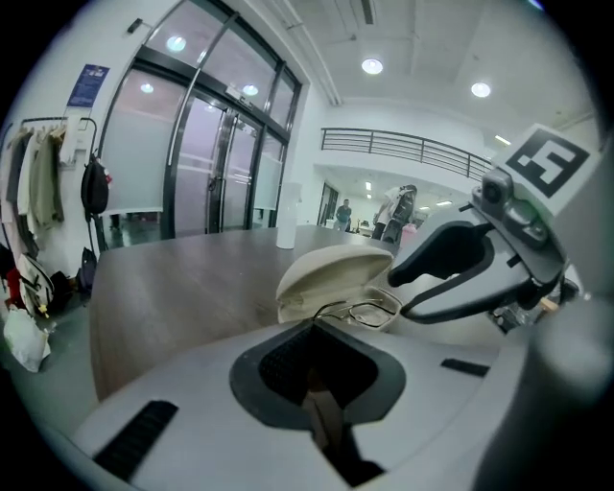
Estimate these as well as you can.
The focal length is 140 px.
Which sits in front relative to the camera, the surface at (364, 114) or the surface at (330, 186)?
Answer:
The surface at (364, 114)
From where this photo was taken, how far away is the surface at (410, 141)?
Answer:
About 2.9 m
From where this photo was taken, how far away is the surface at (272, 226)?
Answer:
About 3.7 m
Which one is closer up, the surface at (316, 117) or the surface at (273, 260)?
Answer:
The surface at (273, 260)
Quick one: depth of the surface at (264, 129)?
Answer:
About 2.4 m
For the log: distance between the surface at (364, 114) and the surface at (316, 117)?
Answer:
About 1.4 m
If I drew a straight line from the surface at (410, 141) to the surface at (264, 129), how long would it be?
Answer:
About 3.7 m
